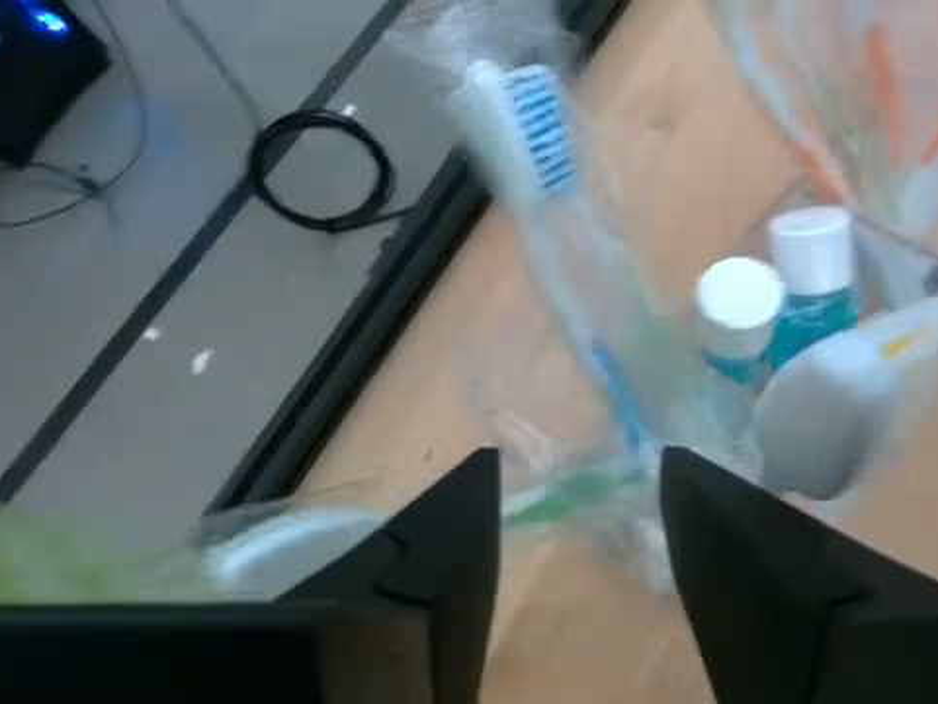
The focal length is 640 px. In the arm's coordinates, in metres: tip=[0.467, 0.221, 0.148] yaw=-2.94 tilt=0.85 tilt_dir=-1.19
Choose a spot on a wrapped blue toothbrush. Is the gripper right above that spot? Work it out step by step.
Wrapped blue toothbrush: pixel (554, 257)
Where the gripper would land: (623, 585)
Offset right in the picture ≈ -0.005 m
Offset up in the picture ≈ 0.052 m
Picture right, in the arm's axes = (cos(yaw), sin(yaw)) = (cos(-2.94), sin(-2.94)) = (-0.980, -0.200)
Picture up, in the arm's axes = (-sin(yaw), cos(yaw)) = (0.200, -0.980)
Move = offset right * picture right + offset up * picture up = -0.005 * (-0.980, -0.200) + 0.052 * (0.200, -0.980) = (0.015, -0.050) m
Target = tip + move = (0.467, 0.221) + (0.015, -0.050) = (0.482, 0.171) m
Distance to move = sqrt(0.015^2 + (-0.050)^2) = 0.052 m
Lined up (within 0.02 m)? 0.052 >= 0.02, so no
